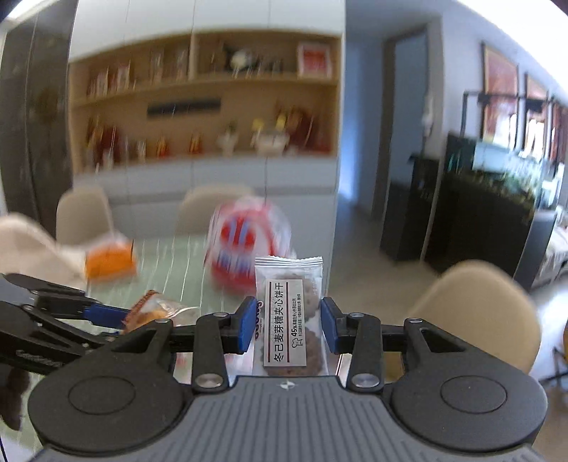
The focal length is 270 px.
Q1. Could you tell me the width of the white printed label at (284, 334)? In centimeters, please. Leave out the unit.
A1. 2.0

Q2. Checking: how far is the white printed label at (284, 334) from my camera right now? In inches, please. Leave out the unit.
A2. 5.0

